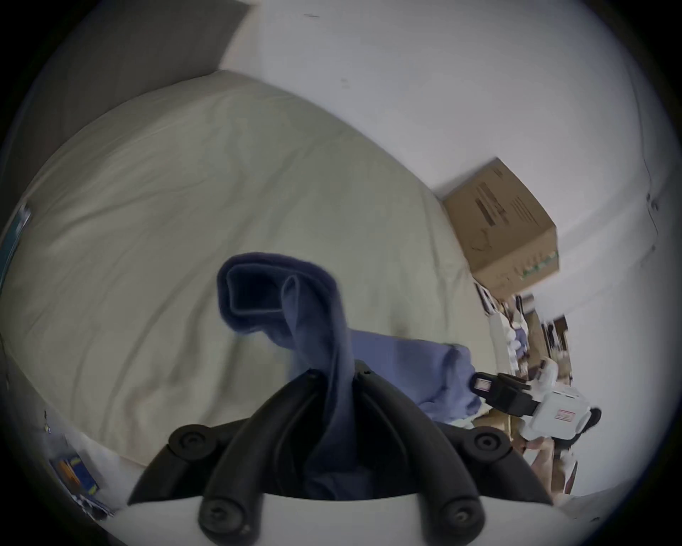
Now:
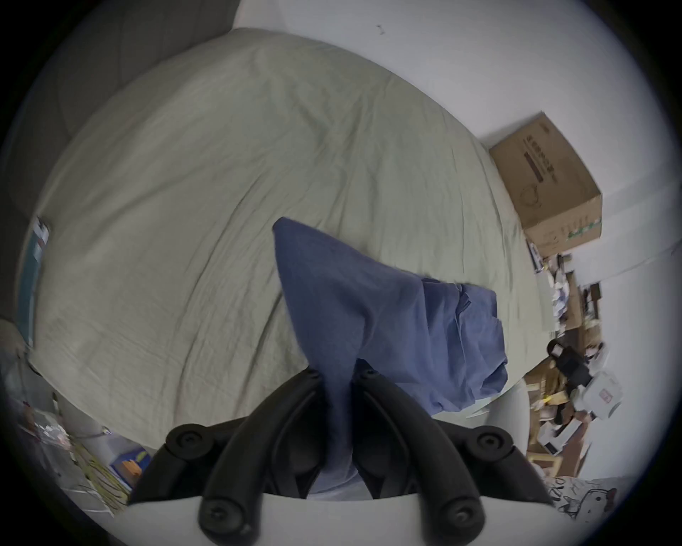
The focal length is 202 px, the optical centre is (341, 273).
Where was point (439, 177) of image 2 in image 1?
[363, 222]
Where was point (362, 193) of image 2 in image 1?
[264, 234]
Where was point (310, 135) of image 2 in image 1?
[233, 181]
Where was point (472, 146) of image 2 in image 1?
[420, 195]
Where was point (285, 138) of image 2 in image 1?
[210, 182]
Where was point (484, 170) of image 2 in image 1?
[428, 218]
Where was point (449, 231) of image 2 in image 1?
[362, 273]
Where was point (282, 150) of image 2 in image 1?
[203, 192]
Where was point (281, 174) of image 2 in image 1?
[195, 212]
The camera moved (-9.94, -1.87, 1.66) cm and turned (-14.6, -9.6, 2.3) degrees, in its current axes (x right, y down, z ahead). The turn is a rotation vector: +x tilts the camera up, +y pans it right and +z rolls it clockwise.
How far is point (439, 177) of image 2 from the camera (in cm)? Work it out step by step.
Match in image 1: (363, 222)
Lens distortion: too large to triangulate
Estimated depth ≈ 37.9 cm
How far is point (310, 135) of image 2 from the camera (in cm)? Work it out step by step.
Match in image 1: (233, 181)
Lens distortion: too large to triangulate
Estimated depth ≈ 25.1 cm
